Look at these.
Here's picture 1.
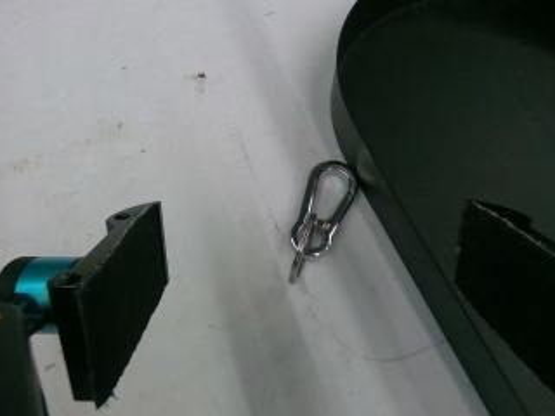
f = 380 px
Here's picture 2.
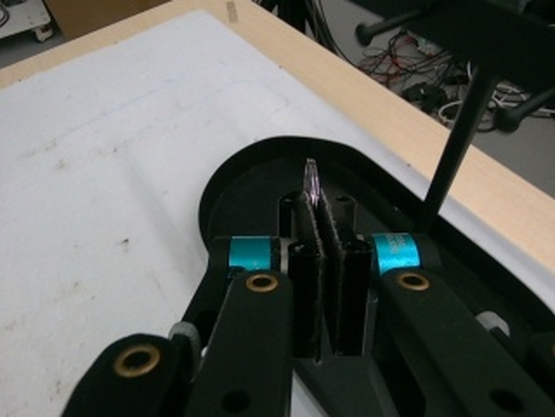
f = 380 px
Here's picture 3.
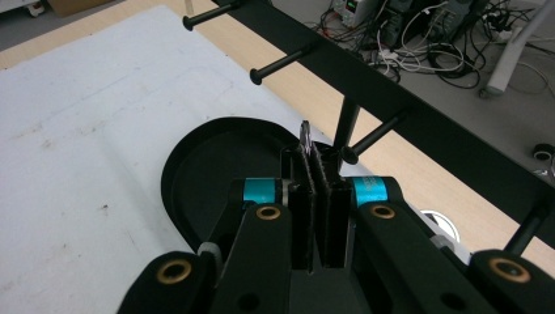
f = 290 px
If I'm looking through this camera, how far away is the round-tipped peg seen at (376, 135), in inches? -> About 5.2 inches
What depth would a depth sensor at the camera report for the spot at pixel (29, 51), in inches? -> About 17.7 inches
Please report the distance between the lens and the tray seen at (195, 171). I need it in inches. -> About 12.9 inches
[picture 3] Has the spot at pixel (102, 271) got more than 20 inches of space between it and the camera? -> Nope
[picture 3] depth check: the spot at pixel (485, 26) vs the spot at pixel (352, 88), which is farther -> The spot at pixel (485, 26)
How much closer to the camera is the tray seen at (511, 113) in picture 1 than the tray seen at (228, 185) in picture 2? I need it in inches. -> 5.9 inches
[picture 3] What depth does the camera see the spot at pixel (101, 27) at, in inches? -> About 19.0 inches
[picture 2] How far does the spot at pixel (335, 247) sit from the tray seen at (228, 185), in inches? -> About 10.4 inches
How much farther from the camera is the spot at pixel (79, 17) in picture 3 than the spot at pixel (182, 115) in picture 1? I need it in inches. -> 49.9 inches
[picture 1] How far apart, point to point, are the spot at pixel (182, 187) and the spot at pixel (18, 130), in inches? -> About 3.7 inches
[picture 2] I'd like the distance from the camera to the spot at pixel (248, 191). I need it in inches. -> About 13.4 inches
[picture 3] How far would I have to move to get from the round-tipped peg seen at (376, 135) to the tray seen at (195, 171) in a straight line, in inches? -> About 9.5 inches
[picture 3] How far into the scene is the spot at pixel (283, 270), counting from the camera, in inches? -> About 2.0 inches
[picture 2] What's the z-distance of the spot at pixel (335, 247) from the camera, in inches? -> About 3.3 inches
